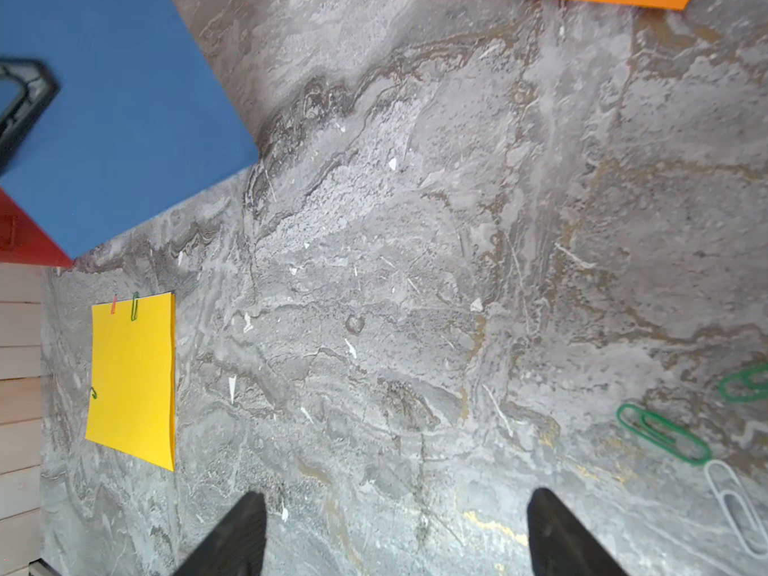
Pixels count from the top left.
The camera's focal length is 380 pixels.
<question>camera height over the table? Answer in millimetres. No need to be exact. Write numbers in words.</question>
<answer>one hundred sixty-five millimetres</answer>
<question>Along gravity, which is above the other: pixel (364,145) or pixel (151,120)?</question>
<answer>pixel (151,120)</answer>
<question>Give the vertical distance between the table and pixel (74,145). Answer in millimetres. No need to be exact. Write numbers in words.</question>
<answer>ninety-six millimetres</answer>
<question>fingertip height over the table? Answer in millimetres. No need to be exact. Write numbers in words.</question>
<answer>eighty-five millimetres</answer>
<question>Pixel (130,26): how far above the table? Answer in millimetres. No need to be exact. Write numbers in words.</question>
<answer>eighty-seven millimetres</answer>
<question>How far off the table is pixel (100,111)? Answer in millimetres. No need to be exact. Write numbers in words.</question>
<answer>ninety millimetres</answer>
